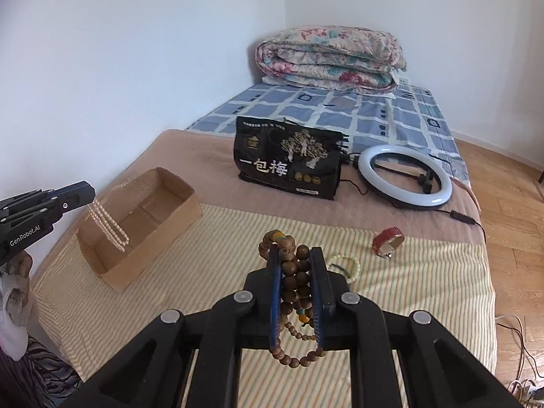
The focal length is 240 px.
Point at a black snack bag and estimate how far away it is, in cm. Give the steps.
Position in the image: (282, 156)
Opposite edges: (280, 189), (292, 123)
Size in pixels = sqrt((292 - 280)^2 + (189 - 123)^2) = 67 px
Actual size: about 14.4 cm
Distance = focal length * actual size / size in pixels = 240 * 14.4 / 67 = 51.6 cm
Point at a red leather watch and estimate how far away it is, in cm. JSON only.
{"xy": [381, 241], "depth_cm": 36.4}
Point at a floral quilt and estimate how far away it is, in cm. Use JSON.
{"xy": [333, 57], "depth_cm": 98.9}
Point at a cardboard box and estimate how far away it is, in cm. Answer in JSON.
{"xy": [156, 206], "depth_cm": 47.2}
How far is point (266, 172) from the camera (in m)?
0.512
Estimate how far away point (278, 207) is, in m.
0.487
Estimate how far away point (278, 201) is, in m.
0.500
